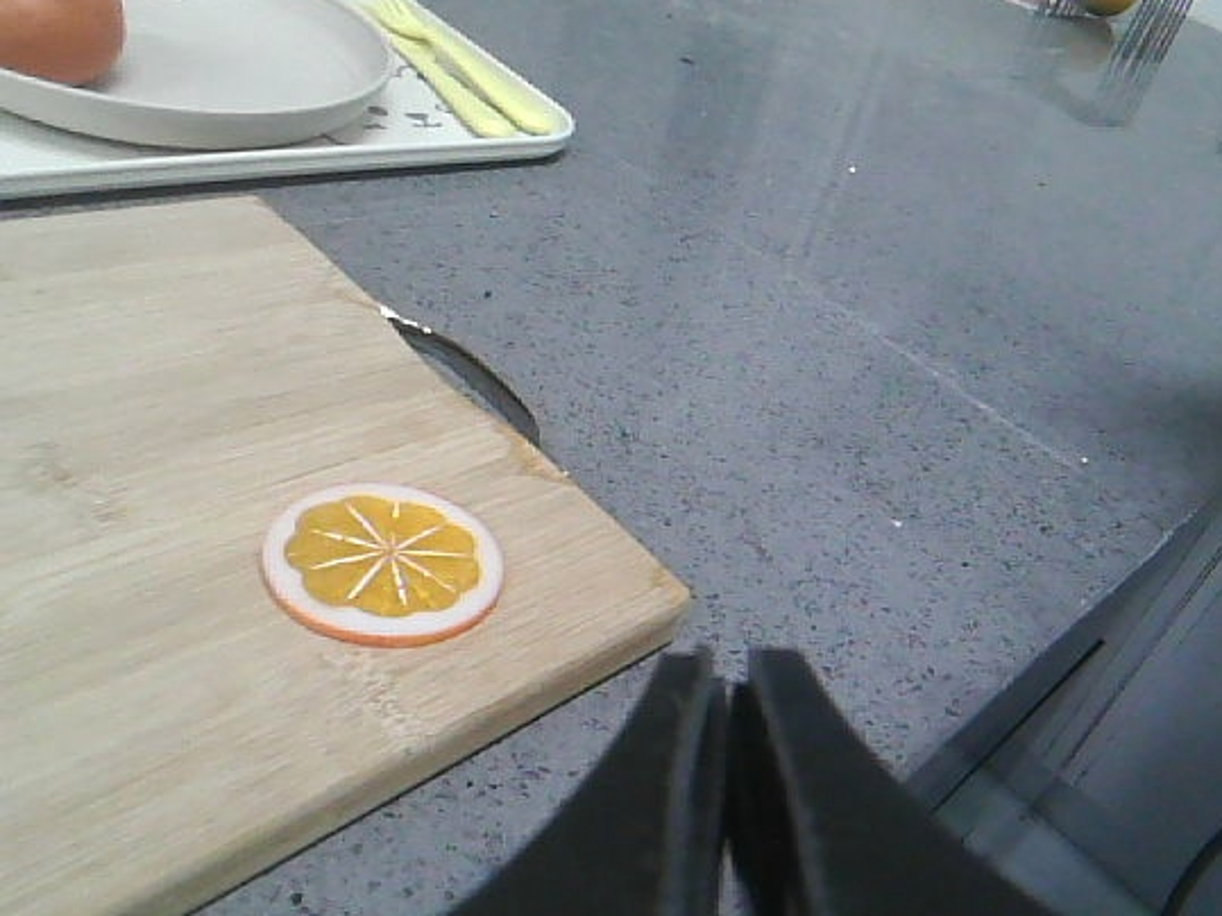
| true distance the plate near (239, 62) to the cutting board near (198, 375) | 11.0 inches. |
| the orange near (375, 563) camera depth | 11.1 inches. |
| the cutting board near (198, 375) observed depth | 12.7 inches. |
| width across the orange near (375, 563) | 2.3 inches. |
